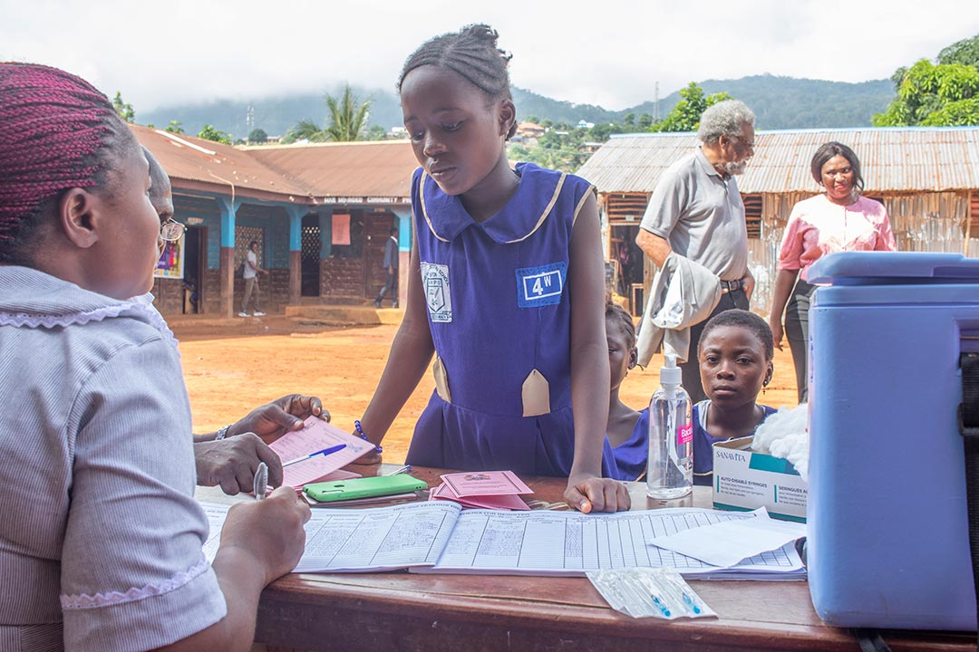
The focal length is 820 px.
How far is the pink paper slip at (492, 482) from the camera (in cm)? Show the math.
Opposite edges: (440, 476), (533, 493)
Physical size ≈ 18.2 cm
Size in the image = sqrt((533 - 440)^2 + (493 - 476)^2) = 95 px
Depth = focal length * physical size / size in the image = 820 * 18.2 / 95 = 157.1 cm
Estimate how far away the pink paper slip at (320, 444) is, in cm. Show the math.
Opposite edges: (282, 484), (369, 442)
Physical size ≈ 20.8 cm
Size in the image = sqrt((369 - 282)^2 + (484 - 442)^2) = 97 px
Depth = focal length * physical size / size in the image = 820 * 20.8 / 97 = 175.8 cm
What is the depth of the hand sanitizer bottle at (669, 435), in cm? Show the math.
Opposite edges: (668, 352), (668, 501)
Physical size ≈ 29.7 cm
Size in the image = 501 - 352 = 149 px
Depth = focal length * physical size / size in the image = 820 * 29.7 / 149 = 163.4 cm
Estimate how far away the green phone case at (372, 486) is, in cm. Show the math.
Opposite edges: (304, 494), (425, 482)
Physical size ≈ 23.4 cm
Size in the image = sqrt((425 - 304)^2 + (494 - 482)^2) = 122 px
Depth = focal length * physical size / size in the image = 820 * 23.4 / 122 = 157.3 cm
